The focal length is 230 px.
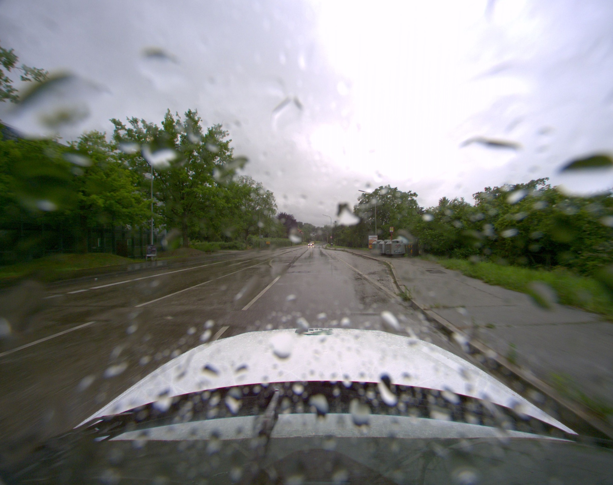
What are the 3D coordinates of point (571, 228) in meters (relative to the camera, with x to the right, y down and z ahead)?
(11.62, -0.54, 10.22)

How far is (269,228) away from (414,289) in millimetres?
60867

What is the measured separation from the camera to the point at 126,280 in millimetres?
9417

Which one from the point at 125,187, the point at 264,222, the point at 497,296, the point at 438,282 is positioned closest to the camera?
the point at 497,296

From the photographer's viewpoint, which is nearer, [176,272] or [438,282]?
[438,282]

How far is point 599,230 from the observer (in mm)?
9850

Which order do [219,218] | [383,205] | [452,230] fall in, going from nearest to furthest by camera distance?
[452,230] < [219,218] < [383,205]

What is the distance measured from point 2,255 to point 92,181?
1110 cm

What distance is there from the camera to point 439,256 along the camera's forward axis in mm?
17873

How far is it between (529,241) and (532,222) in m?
1.09

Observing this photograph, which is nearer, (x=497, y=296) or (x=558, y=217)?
(x=497, y=296)

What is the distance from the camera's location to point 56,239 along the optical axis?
20087 mm

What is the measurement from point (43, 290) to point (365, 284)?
1115 cm

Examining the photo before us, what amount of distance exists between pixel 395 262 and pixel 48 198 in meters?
18.6

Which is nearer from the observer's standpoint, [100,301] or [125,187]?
[100,301]

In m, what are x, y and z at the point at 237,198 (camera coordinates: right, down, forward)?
(-8.30, -4.70, 25.81)

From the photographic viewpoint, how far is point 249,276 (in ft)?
34.6

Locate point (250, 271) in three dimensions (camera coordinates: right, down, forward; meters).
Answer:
(-3.38, 1.64, 12.82)

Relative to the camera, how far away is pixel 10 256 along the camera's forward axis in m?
18.6

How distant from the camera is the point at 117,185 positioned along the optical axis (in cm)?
1436

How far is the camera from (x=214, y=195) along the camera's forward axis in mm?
22996

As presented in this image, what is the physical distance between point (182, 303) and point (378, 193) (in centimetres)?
4300

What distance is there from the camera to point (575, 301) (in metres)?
4.73
